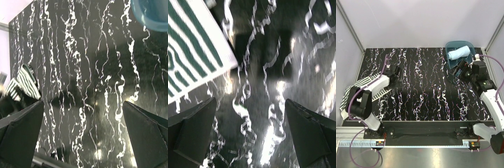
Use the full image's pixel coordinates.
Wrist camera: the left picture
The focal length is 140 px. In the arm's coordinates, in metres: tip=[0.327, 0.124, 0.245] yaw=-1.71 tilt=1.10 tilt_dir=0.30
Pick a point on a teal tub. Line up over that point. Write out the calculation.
Teal tub: pixel (162, 14)
Spot straight below the gripper: (147, 98)
Gap right in the image: about 0.043 m
Gap up in the image: about 0.186 m
Image right, in the arm's axes = (cos(yaw), sin(yaw)) = (cos(-1.71), sin(-1.71)) = (-0.139, -0.990)
Image up, in the arm's axes = (-sin(yaw), cos(yaw)) = (0.990, -0.139)
Move = gap right * image right + gap up * image up = 0.043 * (-0.139, -0.990) + 0.186 * (0.990, -0.139) = (0.178, -0.068) m
Target = tip + move = (0.327, 0.124) + (0.178, -0.068) = (0.505, 0.056) m
Distance to move = sqrt(0.178^2 + (-0.068)^2) = 0.191 m
Lined up before moving (within 0.02 m)? 0.191 >= 0.02, so no
